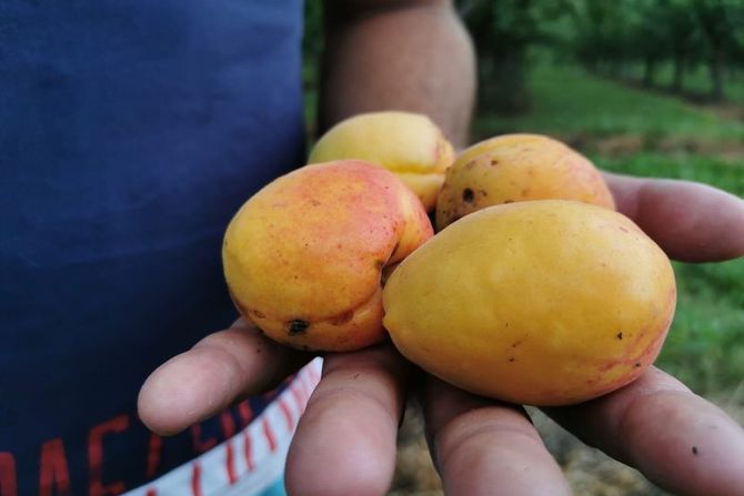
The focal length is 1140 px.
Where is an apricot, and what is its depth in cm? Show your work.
Pixel: (534, 302)
Edges: (385, 309), (674, 295)
Apparent span = sqrt((674 - 385)^2 + (309 - 295)^2) = 289 px
Real span ≈ 5.9 cm
Depth = focal length * real span / apparent span = 1140 * 5.9 / 289 = 23.3 cm
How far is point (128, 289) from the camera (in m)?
0.294
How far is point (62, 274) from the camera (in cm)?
28.0
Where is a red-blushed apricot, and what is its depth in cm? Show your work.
Pixel: (322, 253)
Edges: (251, 320), (398, 180)
Apparent span = sqrt((398 - 251)^2 + (320 - 180)^2) = 203 px
Real span ≈ 4.6 cm
Depth = focal length * real span / apparent span = 1140 * 4.6 / 203 = 25.8 cm
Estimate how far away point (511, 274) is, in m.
0.232
